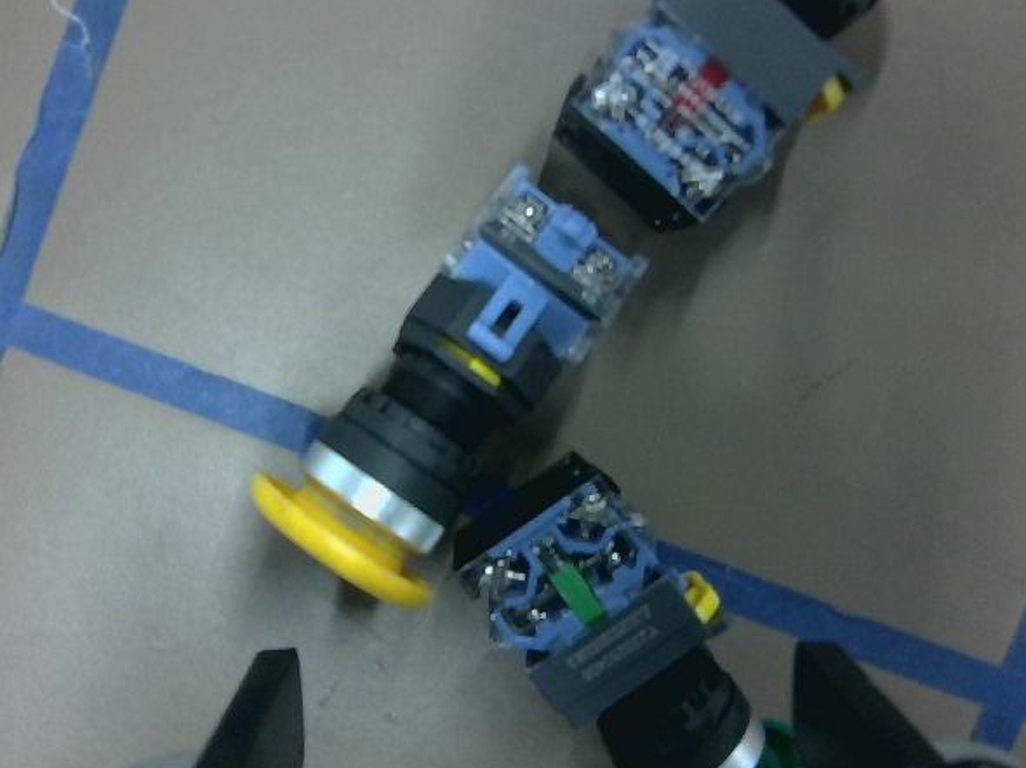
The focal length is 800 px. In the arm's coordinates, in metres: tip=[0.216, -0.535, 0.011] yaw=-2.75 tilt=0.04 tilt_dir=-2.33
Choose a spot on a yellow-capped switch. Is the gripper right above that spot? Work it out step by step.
Yellow-capped switch: pixel (437, 424)
Where the gripper would land: (540, 663)
Offset right in the picture ≈ -0.019 m
Offset up in the picture ≈ 0.050 m
Picture right, in the arm's axes = (cos(yaw), sin(yaw)) = (cos(-2.75), sin(-2.75)) = (-0.924, -0.382)
Picture up, in the arm's axes = (-sin(yaw), cos(yaw)) = (0.382, -0.924)
Move = offset right × picture right + offset up × picture up = -0.019 × (-0.924, -0.382) + 0.050 × (0.382, -0.924) = (0.037, -0.039) m
Target = tip + move = (0.216, -0.535) + (0.037, -0.039) = (0.253, -0.574) m
Length of the move = √(0.037² + (-0.039)²) = 0.054 m
Lined up (within 0.02 m)? 0.054 ≥ 0.02, so no
